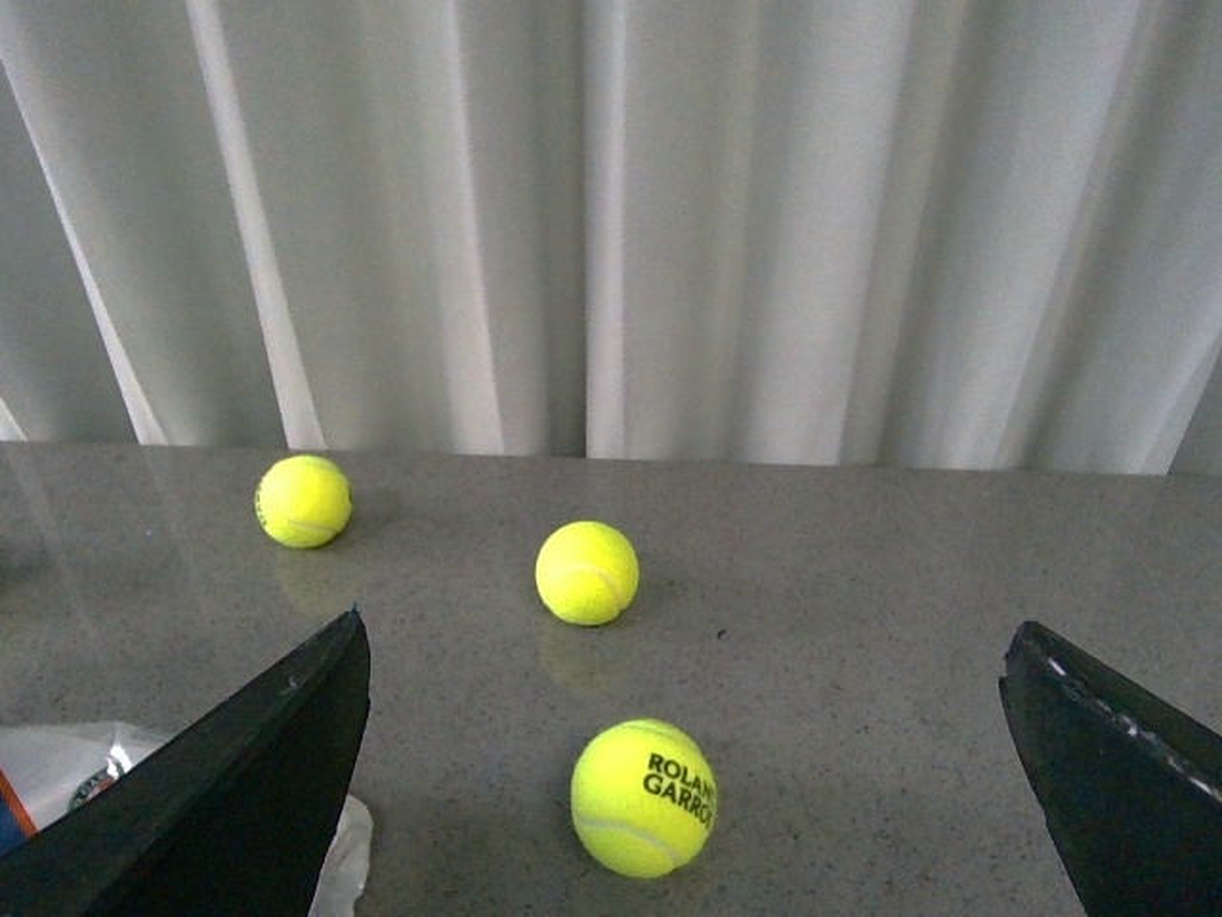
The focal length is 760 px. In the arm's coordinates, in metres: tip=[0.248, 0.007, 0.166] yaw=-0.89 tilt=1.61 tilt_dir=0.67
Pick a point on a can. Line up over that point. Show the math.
Can: pixel (77, 772)
Where the gripper would land: below the picture
Error right in the picture ≈ -0.236 m
Error up in the picture ≈ 0.141 m
Picture right, in the arm's axes = (cos(yaw), sin(yaw)) = (cos(-0.89), sin(-0.89)) = (0.629, -0.777)
Picture up, in the arm's axes = (-sin(yaw), cos(yaw)) = (0.777, 0.629)
Move = error right * picture right + error up * picture up = -0.236 * (0.629, -0.777) + 0.141 * (0.777, 0.629) = (-0.039, 0.272) m
Target = tip + move = (0.248, 0.007) + (-0.039, 0.272) = (0.209, 0.279) m
Length of the move = sqrt((-0.039)^2 + 0.272^2) = 0.275 m
Lined up before the move (within 0.02 m)? 0.275 >= 0.02, so no
